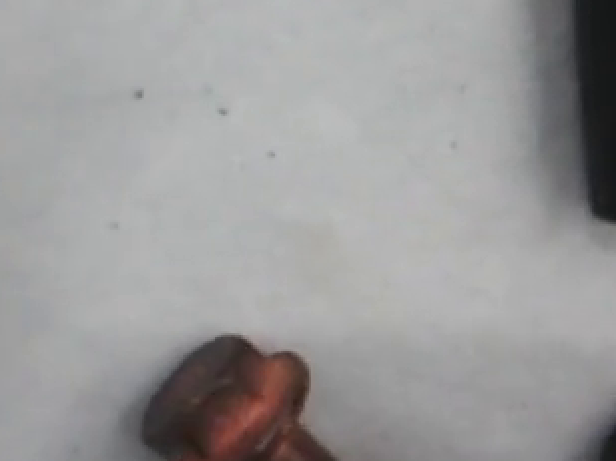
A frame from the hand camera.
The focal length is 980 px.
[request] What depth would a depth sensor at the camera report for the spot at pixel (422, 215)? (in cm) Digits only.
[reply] 11.7
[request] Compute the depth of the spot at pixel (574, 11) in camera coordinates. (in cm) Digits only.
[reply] 11.1
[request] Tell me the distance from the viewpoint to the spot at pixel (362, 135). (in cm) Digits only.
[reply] 11.5
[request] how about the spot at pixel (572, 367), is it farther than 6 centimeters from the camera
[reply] Yes.
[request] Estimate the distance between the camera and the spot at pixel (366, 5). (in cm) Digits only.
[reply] 11.2
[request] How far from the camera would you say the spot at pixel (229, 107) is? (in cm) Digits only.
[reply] 11.2
